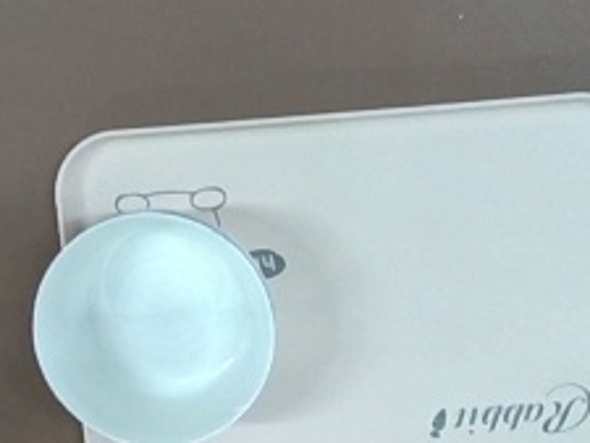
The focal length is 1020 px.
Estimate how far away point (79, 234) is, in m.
0.55
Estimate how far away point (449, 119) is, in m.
0.53
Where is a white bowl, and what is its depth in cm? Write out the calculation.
Location: (156, 321)
Edges: (35, 330), (274, 330)
Span in pixels = 274 - 35 = 239 px
True span ≈ 12.0 cm
Distance = focal length · true span / span in pixels = 1020 · 12.0 / 239 = 51.2 cm
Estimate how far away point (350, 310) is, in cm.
54.8
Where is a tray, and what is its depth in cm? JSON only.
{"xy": [452, 252], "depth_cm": 53.8}
